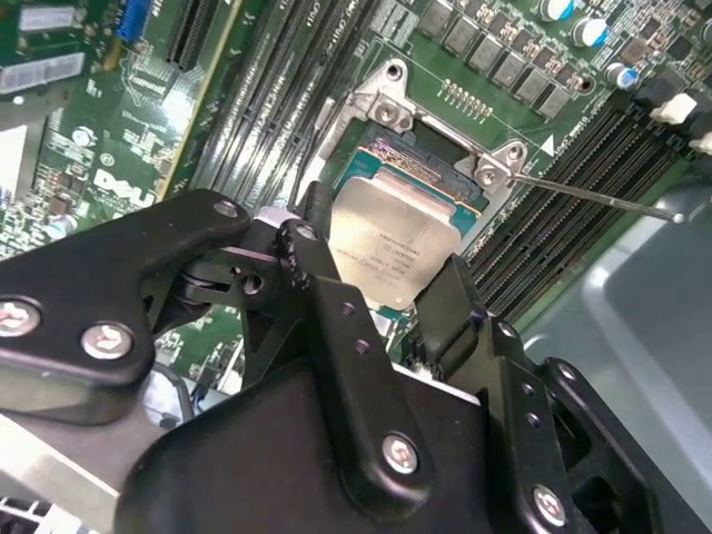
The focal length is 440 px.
Question: which is deeper the thin metal lever at (601,199) or the open socket at (414,159)
Answer: The open socket is more distant.

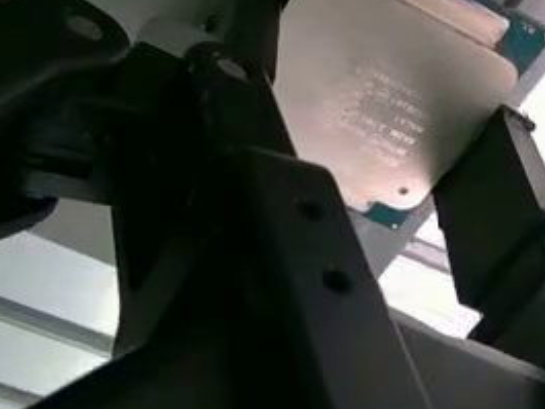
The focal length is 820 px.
Question: which is deeper the spot at pixel (101,305) or the cpu at (395,93)
Answer: The spot at pixel (101,305) is more distant.

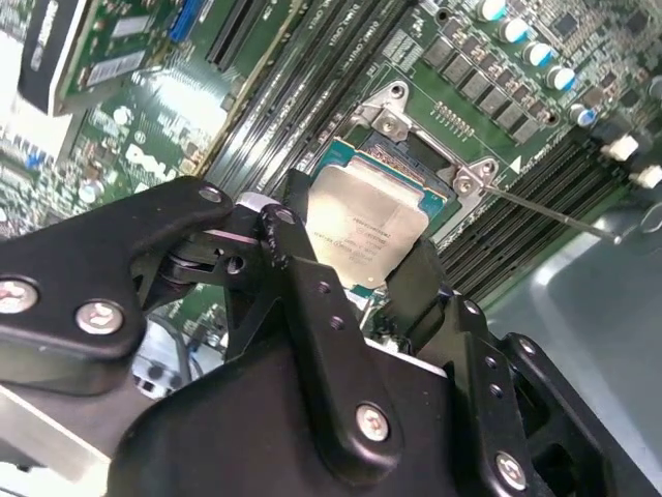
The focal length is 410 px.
Question: which is deeper the spot at pixel (511,469) or the cpu at (364,230)
Answer: The cpu at (364,230) is more distant.

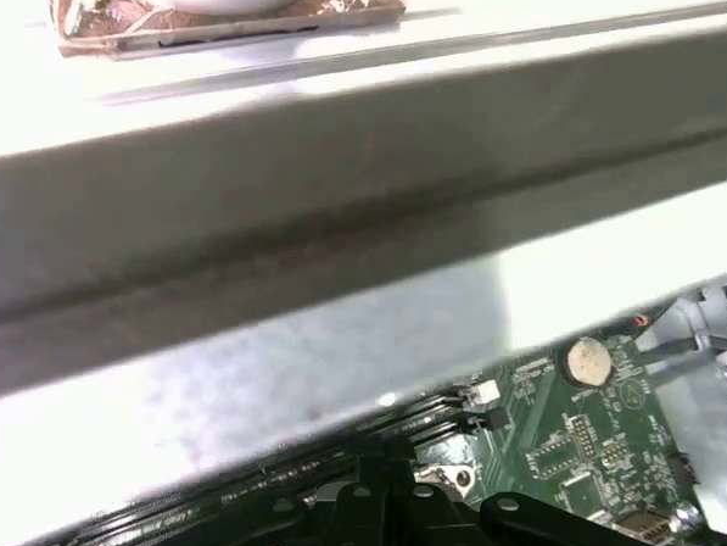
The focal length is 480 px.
Question: which is deeper the spot at pixel (591,461) or the spot at pixel (364,501)
Answer: The spot at pixel (591,461) is more distant.

